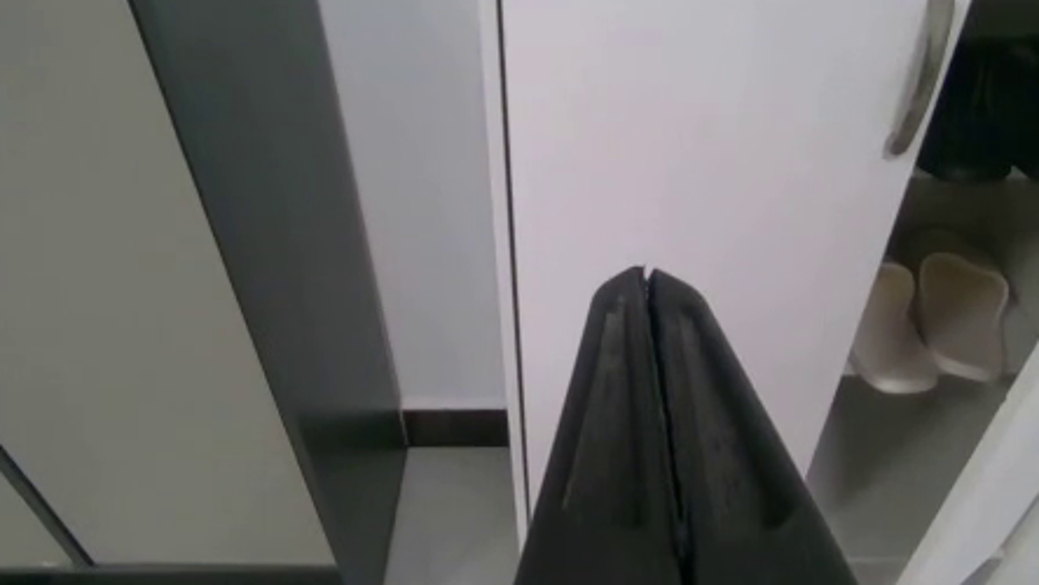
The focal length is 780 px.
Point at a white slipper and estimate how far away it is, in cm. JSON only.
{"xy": [958, 279], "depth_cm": 75.3}
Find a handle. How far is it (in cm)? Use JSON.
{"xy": [939, 3], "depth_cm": 38.8}
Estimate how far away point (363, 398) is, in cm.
82.2
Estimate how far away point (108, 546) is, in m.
0.746
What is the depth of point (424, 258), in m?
0.860
